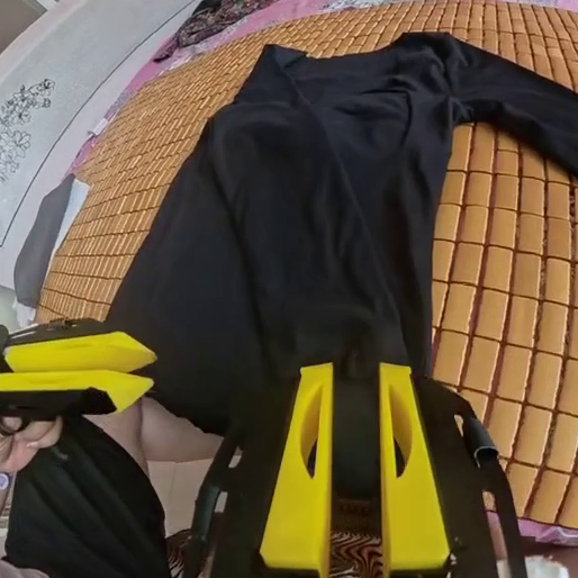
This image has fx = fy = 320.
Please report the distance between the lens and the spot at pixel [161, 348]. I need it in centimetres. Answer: 35.7 cm
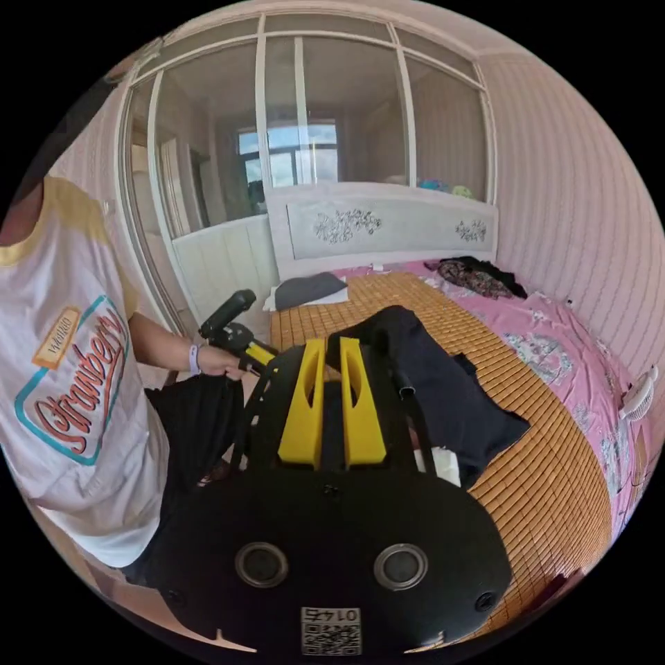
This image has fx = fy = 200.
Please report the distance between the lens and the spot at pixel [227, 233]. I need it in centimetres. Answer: 106.4 cm
